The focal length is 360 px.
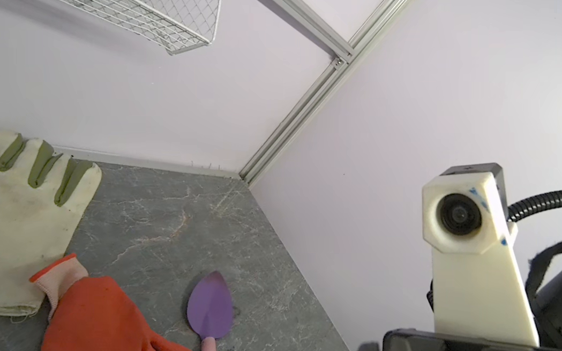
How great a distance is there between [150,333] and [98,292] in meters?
0.073

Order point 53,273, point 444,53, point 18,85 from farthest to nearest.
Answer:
point 444,53 → point 18,85 → point 53,273

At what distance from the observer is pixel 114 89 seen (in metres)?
0.650

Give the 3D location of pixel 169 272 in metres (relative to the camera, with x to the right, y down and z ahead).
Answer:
(-0.154, 0.132, 0.605)

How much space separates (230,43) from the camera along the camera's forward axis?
0.689 m

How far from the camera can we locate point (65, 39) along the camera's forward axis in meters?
0.566

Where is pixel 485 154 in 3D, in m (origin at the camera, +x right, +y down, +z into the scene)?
(0.414, -0.039, 0.657)

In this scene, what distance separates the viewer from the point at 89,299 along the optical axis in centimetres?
47.3

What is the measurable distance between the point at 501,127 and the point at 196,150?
643mm

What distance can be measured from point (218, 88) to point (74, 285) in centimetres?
40.0

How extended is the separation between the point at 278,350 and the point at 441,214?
530 mm

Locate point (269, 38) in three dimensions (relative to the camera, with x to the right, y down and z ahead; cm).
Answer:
(-1.6, -25.1, 72.3)

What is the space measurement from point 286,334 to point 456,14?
69.9 cm

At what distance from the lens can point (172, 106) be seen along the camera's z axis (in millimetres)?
729

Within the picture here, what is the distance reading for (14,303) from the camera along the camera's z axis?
17.68 inches

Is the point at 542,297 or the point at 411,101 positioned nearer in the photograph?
the point at 542,297

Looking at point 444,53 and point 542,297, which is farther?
point 444,53

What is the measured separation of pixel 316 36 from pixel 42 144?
46.7cm

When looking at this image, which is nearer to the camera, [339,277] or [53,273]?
[53,273]

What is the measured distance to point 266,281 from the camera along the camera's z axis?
72.5 cm

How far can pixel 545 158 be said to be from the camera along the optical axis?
0.592 metres

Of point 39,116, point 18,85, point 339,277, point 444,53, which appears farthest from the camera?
point 339,277

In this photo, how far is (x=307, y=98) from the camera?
35.52 inches
